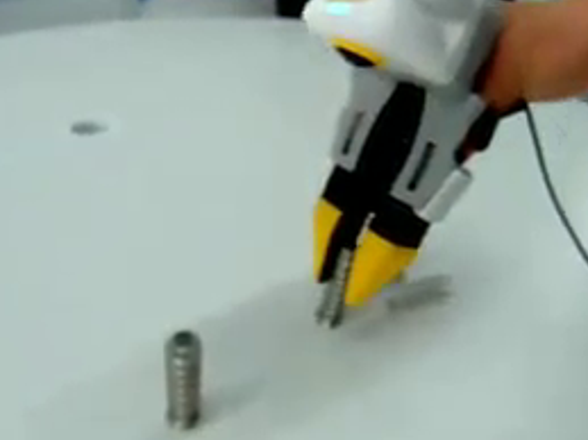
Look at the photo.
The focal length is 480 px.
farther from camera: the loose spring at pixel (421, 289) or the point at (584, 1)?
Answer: The more distant is the loose spring at pixel (421, 289).
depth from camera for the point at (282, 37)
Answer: It's roughly 103.9 cm from the lens.
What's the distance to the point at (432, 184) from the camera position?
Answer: Approximately 22.5 cm.
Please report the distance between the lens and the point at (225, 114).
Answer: Roughly 55.9 cm from the viewpoint.
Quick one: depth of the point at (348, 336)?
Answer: Around 28.5 cm.
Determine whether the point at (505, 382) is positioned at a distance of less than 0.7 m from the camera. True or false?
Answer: true
